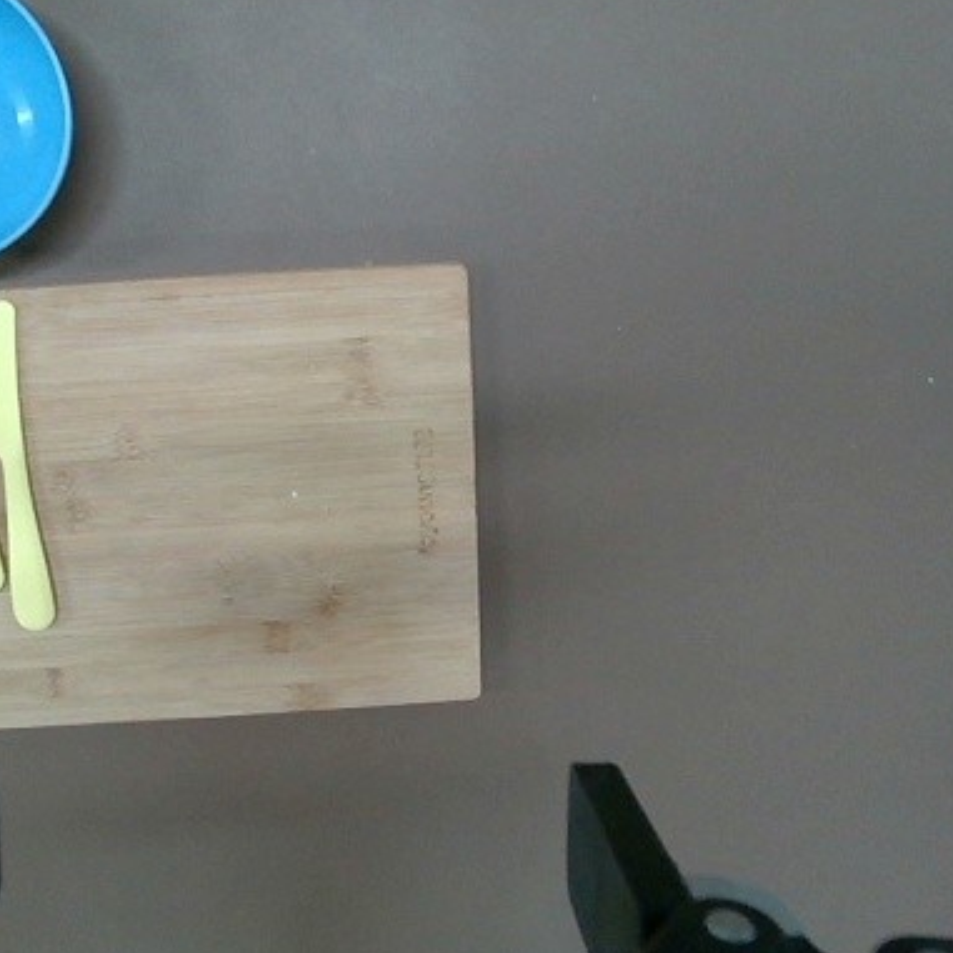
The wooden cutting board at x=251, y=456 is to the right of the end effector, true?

no

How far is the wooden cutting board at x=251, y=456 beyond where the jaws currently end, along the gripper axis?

34.3 centimeters from the fingertips.

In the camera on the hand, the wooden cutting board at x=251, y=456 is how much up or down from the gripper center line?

I'd say 1.2 centimeters up.

